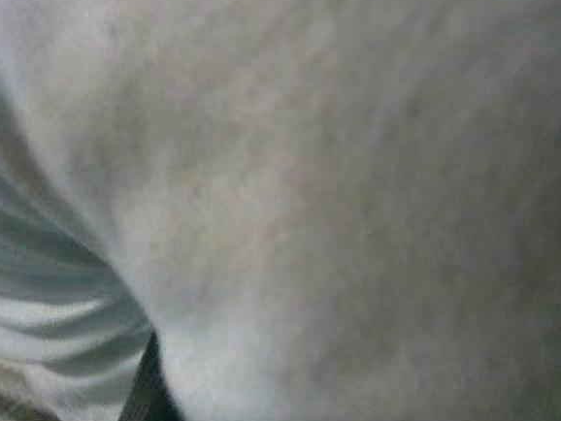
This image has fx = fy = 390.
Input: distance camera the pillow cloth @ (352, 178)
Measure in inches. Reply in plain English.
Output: The distance between the lens and the pillow cloth @ (352, 178) is 2 inches.
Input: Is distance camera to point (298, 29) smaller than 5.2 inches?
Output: yes
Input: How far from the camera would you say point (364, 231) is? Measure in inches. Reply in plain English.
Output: The scene depth at point (364, 231) is 2 inches.
